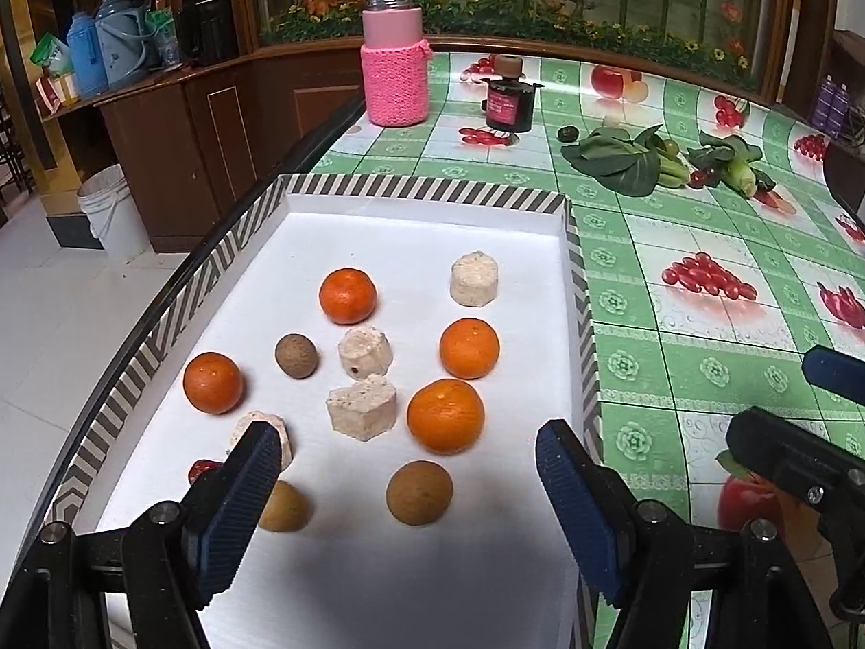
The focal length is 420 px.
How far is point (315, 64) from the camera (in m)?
1.150
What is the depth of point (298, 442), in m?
0.192
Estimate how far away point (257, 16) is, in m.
1.071
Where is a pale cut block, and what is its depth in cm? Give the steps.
Pixel: (365, 408)
Endpoints: (354, 384), (375, 435)
Size in the image = √((375 - 354)² + (435 - 384)²) = 55 px
True size ≈ 2.6 cm
Distance = focal length · true size / size in the image = 420 · 2.6 / 55 = 19.9 cm
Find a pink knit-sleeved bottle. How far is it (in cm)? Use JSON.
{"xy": [395, 52], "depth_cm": 39.9}
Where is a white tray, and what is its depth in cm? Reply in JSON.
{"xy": [361, 628], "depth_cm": 13.1}
